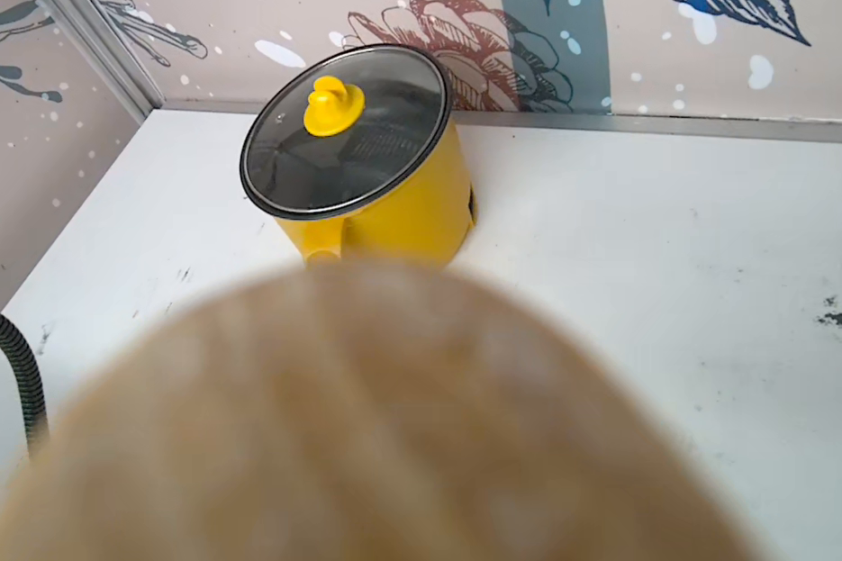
Query: To pick up the yellow pot, how wide is it across? Tell me briefly.
Result: Probably around 173 mm.
